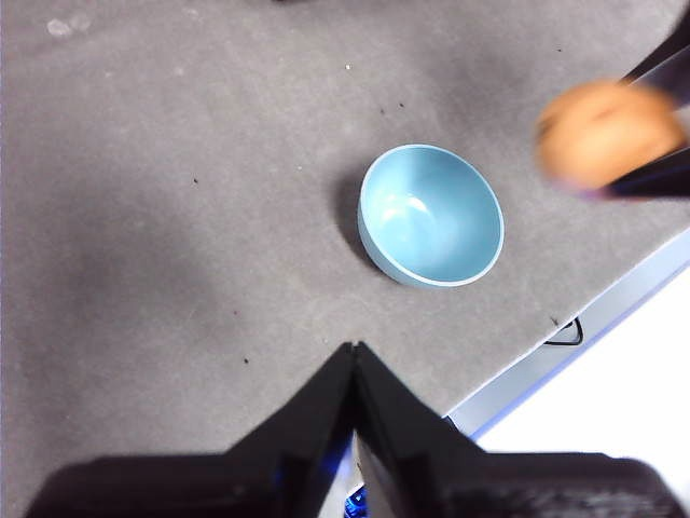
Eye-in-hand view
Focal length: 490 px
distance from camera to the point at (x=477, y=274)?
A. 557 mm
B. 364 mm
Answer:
B. 364 mm
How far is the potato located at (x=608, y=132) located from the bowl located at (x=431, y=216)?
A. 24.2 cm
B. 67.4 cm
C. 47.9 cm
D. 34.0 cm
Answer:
A. 24.2 cm
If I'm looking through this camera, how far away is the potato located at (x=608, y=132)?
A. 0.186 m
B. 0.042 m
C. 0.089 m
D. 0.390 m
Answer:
A. 0.186 m
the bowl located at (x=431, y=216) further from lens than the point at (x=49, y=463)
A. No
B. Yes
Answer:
B. Yes
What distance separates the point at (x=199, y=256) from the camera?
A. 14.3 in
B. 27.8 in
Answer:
A. 14.3 in
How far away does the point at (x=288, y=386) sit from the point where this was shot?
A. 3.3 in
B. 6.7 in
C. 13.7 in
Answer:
C. 13.7 in
